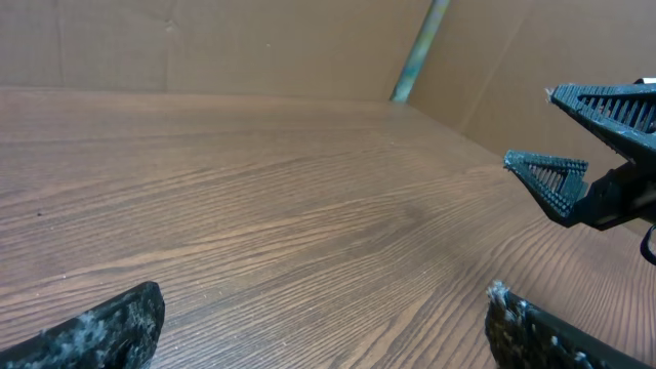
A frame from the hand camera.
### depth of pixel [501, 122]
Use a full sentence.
The range from the camera to pixel [501, 122] is 864 mm.

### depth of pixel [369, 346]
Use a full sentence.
The range from the camera to pixel [369, 346] is 281 mm.

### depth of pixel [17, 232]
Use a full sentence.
The range from the camera to pixel [17, 232] is 267 mm.

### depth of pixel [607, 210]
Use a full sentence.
The range from the camera to pixel [607, 210] is 270 mm.

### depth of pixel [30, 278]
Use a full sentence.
The range from the camera to pixel [30, 278] is 240 mm.

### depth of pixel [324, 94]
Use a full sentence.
The range from the camera to pixel [324, 94] is 825 mm.

